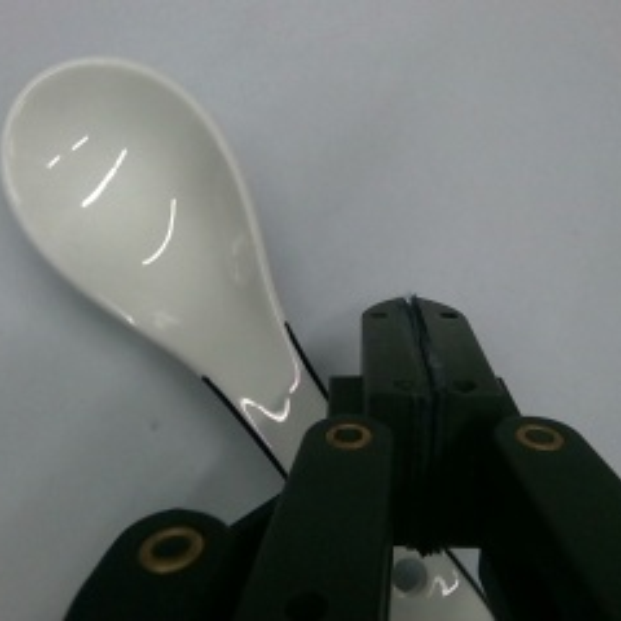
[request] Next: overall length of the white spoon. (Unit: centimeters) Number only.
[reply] 7.2
